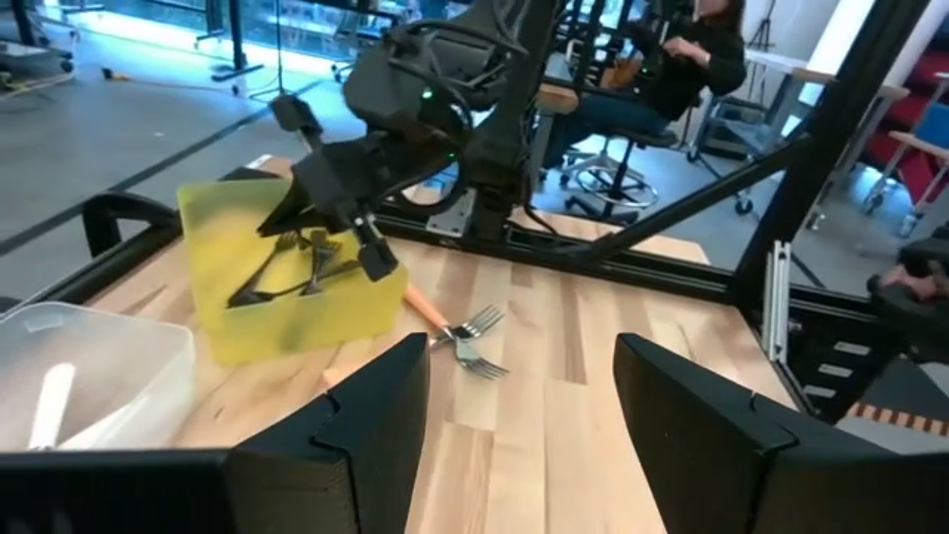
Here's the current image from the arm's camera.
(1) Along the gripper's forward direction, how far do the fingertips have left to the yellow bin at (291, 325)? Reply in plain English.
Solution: Along where the gripper points, the separation between its tips and the yellow bin at (291, 325) is 28.1 centimetres.
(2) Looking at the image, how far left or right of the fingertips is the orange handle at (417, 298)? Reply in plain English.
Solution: The horizontal offset in the image from the tool tip to the orange handle at (417, 298) is 8.0 centimetres left.
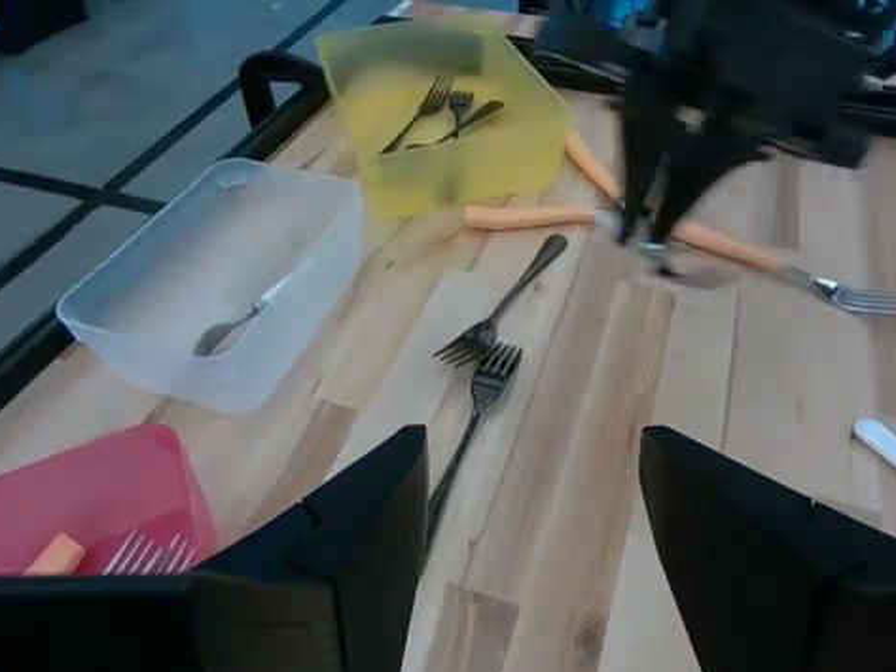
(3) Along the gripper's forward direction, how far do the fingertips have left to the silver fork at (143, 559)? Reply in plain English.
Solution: Along where the gripper points, the separation between its tips and the silver fork at (143, 559) is 17.1 centimetres.
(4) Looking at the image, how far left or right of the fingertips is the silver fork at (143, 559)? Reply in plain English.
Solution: The horizontal offset in the image from the tool tip to the silver fork at (143, 559) is 19.2 centimetres left.
